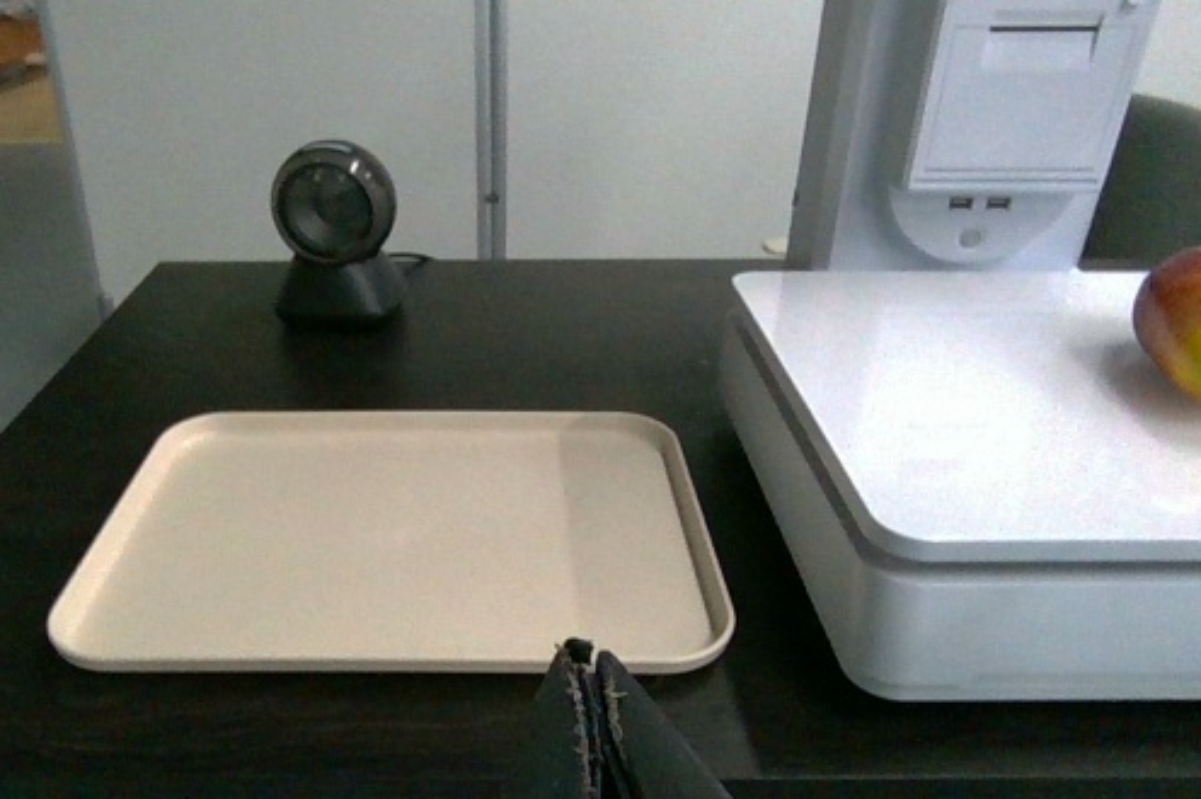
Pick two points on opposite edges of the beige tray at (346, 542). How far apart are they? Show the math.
Actual size ≈ 30.2 cm
Edge pixels: (93, 542), (708, 542)
Size in the image = 708 - 93 = 615 px
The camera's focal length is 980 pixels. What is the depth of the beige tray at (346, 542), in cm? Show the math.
Distance = focal length × actual size / size in the image = 980 × 30.2 / 615 = 48.1 cm
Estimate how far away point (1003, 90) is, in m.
0.571
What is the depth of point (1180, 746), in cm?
37.6
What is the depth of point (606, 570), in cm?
47.4
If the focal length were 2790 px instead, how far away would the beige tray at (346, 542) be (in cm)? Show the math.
Distance = focal length × actual size / size in the image = 2790 × 30.2 / 615 = 137.0 cm
